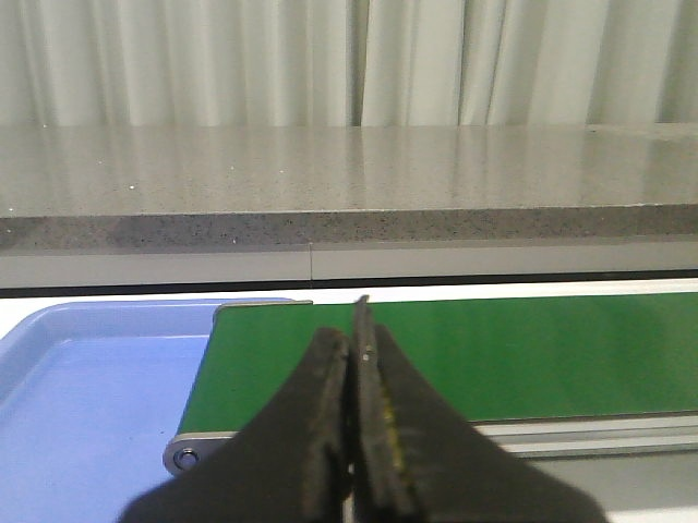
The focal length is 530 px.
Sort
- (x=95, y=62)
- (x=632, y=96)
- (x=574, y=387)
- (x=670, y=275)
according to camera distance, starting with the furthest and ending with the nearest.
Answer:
(x=632, y=96) → (x=95, y=62) → (x=670, y=275) → (x=574, y=387)

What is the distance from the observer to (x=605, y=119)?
1.187 meters

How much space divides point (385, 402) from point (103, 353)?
0.471 meters

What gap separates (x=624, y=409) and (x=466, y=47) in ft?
3.139

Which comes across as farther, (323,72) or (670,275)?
(323,72)

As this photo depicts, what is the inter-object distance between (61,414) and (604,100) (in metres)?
1.184

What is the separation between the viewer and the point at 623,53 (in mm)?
1151

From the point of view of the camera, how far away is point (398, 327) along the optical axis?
404 millimetres

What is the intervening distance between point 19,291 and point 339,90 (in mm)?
749

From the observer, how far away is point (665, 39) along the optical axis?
1.146 metres

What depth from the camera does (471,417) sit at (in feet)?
1.009

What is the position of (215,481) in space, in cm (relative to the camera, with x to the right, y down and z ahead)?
(-1.6, 2.9, 6.4)

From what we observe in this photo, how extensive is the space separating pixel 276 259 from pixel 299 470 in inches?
21.74

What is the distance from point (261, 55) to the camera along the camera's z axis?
109.6 cm

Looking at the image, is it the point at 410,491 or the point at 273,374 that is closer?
the point at 410,491

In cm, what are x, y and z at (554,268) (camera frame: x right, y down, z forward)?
(24.6, 3.8, 64.6)

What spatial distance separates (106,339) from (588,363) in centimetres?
41.6

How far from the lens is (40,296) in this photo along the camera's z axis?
0.603 meters

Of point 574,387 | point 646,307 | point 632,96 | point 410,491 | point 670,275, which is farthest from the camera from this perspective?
point 632,96

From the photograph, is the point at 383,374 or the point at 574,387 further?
the point at 574,387

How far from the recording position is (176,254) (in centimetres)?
59.9

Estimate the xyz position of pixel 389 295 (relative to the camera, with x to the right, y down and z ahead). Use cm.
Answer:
(4.5, 6.6, 60.4)

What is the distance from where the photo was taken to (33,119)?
112.6 centimetres
